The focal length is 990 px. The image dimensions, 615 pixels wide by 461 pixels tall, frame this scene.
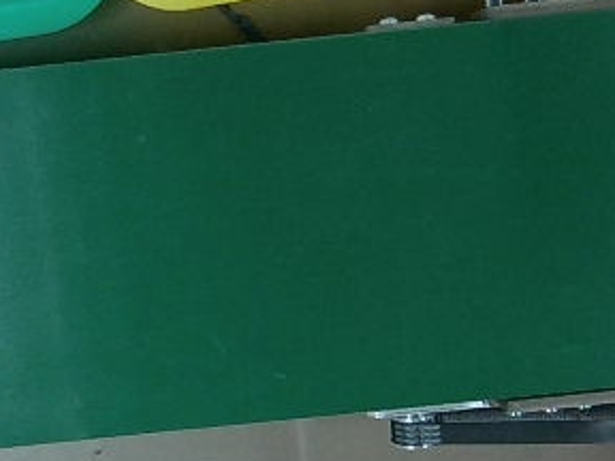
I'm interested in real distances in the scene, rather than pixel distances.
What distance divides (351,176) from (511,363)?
0.099 metres

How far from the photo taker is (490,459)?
1.574 feet

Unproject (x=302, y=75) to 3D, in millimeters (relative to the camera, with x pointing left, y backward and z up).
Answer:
(2, -382, 59)

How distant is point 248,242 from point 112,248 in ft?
0.175

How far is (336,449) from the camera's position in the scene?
1.551ft

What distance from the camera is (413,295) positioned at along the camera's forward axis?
394 millimetres

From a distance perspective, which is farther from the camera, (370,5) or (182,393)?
(370,5)

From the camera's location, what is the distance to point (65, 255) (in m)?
0.380

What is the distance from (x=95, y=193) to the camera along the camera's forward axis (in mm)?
379

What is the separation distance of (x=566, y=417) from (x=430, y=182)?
0.117 meters

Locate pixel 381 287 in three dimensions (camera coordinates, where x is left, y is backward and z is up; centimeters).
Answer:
(-2.9, -39.3, -2.2)

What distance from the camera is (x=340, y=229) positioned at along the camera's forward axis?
1.276 ft

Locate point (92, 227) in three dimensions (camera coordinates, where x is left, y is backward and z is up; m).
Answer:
(0.083, -0.380, 0.001)

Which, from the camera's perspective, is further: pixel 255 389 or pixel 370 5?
pixel 370 5

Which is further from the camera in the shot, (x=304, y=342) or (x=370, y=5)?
(x=370, y=5)

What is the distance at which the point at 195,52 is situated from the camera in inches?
14.87

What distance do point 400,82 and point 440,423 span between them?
14.4cm

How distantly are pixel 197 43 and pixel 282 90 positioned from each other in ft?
0.270

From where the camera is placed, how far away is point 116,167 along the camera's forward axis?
0.379 m

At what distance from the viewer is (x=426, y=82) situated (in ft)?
1.269

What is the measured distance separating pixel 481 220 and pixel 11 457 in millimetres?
247
